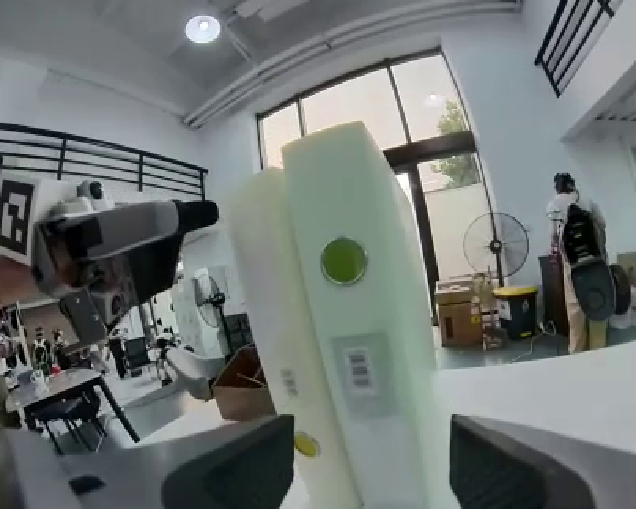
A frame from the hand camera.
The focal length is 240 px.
camera to the boxes at <337, 325> distance pls
Roughly is fine. Answer in a sentence.
Answer:
The boxes at <337, 325> appears at a camera distance of 14 centimeters.
Need depth of the spot at <233, 271> from the camera. Roughly is fine. Answer in a sentence.
Answer:
The distance from the camera to the spot at <233, 271> is 437 centimeters.
If you measured straight from the spot at <443, 501> to the boxes at <337, 325> with a ruler, what would you get? Roughly is fine. Answer in a sentence.
Answer:
The distance from the spot at <443, 501> to the boxes at <337, 325> is 21 centimeters.
the depth at the spot at <468, 226>? Roughly is fine. Answer in a sentence.
Answer:
The spot at <468, 226> sits 288 centimeters from the camera.
what depth is the spot at <203, 286> at
Roughly is fine. Answer in a sentence.
Answer:
Along the camera's viewing axis, the spot at <203, 286> is 423 centimeters out.
the spot at <314, 443> further than 7.6 centimeters from cam
Answer:
Yes.
ok so the spot at <454, 93> and the spot at <443, 501>, which one is further away from the camera in this shot
Answer in a sentence.
Answer:
Between the spot at <454, 93> and the spot at <443, 501>, the one lying at greater depth is the spot at <454, 93>.
What is the distance between the camera and the spot at <180, 388>? Roughly is fine. Answer in a sentence.
Answer:
From where the picture was taken, the spot at <180, 388> is about 314 centimeters away.
